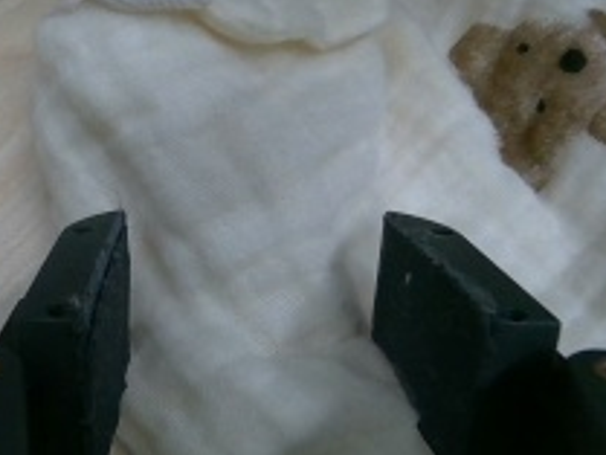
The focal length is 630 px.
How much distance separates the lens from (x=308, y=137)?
11.1 centimetres

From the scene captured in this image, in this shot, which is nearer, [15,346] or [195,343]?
[15,346]

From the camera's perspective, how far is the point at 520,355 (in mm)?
72

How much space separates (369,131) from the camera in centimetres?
11.8

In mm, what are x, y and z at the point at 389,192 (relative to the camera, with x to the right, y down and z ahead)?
(15, -6, 114)

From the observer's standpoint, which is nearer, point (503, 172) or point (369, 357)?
point (369, 357)

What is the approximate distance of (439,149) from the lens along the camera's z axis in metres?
0.121

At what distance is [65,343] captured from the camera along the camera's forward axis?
65 millimetres

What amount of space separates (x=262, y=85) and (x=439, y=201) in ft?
0.122

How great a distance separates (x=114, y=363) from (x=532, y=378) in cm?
5.0

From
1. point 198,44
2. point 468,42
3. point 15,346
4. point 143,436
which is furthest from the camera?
point 468,42

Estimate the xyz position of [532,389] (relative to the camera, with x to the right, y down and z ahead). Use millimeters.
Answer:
(25, 18, 74)

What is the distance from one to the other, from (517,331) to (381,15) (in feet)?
0.270

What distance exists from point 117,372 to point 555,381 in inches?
2.05

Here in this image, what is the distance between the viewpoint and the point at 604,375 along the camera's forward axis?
0.228 feet

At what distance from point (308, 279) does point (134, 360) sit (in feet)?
0.097

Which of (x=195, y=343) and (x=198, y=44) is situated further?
(x=198, y=44)

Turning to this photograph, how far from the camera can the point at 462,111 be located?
0.421 feet

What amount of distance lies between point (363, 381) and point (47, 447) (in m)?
0.044

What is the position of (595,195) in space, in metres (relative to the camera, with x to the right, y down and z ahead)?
(0.057, -0.006, 0.136)

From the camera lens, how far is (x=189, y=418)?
8.6cm

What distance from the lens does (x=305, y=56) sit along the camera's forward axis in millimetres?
121

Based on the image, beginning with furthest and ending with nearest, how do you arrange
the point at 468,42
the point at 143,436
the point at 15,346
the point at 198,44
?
the point at 468,42
the point at 198,44
the point at 143,436
the point at 15,346
